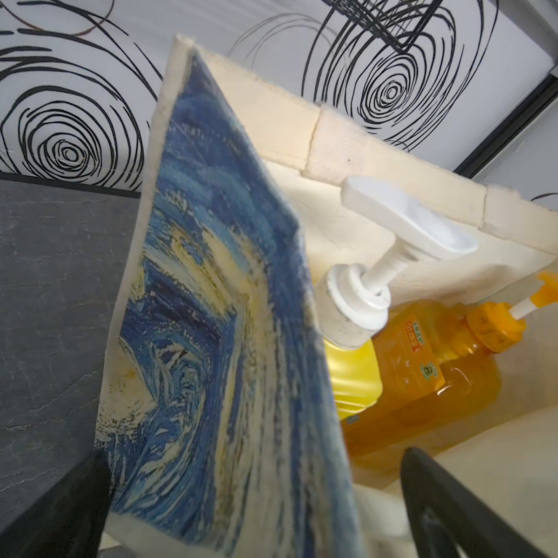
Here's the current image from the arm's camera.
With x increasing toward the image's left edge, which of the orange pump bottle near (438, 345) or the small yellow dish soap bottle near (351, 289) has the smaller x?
The orange pump bottle
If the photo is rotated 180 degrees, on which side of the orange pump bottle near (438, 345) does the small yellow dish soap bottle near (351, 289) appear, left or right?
Right
